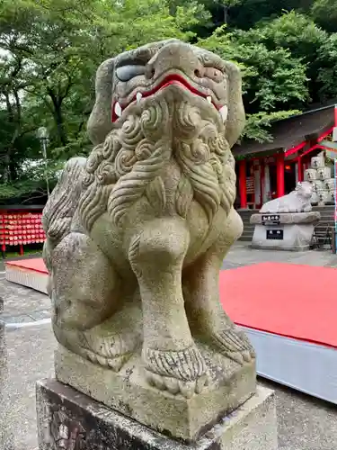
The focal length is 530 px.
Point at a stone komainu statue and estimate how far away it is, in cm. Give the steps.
Position in the image: (151, 218)
Edge pixels: (148, 380), (172, 40)
Size in pixels = sqrt((172 - 148)^2 + (380 - 40)^2) = 341 px
Real size ≈ 88.0 cm
Depth = focal length * real size / size in pixels = 530 * 88.0 / 341 = 136.8 cm
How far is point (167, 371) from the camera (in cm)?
131.5
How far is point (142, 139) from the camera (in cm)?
130.3
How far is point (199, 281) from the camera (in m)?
1.51
